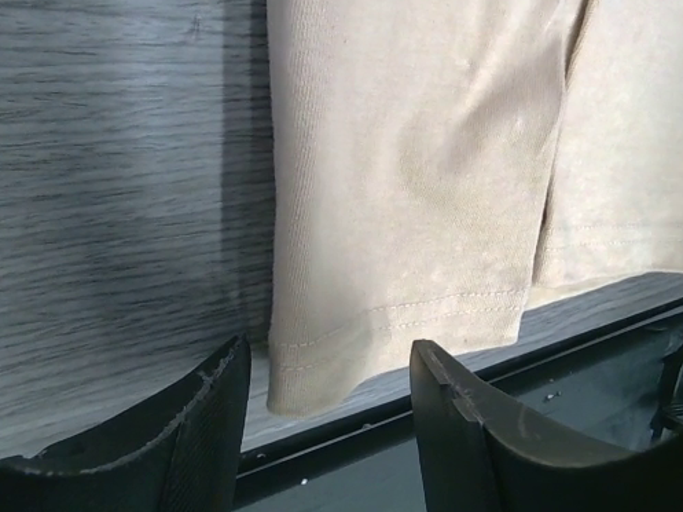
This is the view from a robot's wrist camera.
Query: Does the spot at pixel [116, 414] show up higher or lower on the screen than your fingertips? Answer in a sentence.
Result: The spot at pixel [116, 414] is lower in the picture.
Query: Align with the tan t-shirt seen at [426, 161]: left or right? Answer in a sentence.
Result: With the gripper as reference, the tan t-shirt seen at [426, 161] sits to the right.
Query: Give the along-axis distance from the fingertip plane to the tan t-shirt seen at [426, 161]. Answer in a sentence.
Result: To be level with the tan t-shirt seen at [426, 161], the gripper must still advance 5 centimetres.
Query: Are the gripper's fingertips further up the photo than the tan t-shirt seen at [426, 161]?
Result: No.
